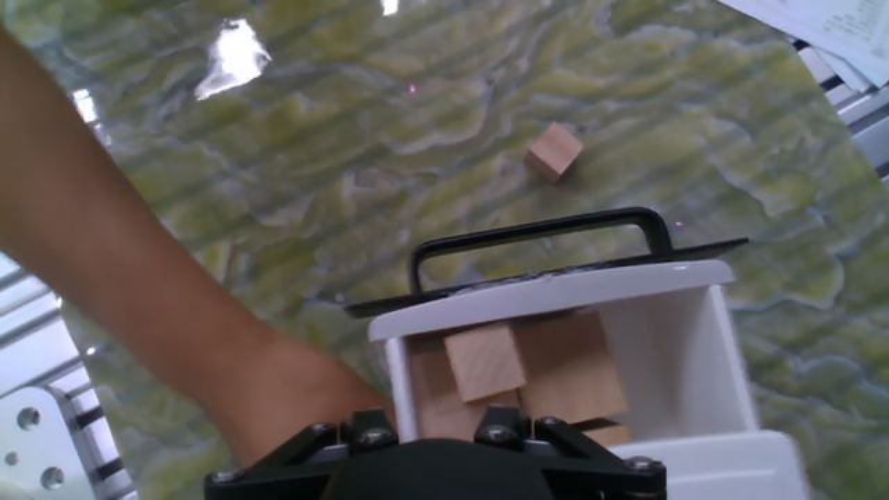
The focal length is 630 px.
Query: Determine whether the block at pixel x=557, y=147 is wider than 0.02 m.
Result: Yes.
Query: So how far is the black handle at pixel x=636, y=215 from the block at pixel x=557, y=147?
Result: 0.084 m.
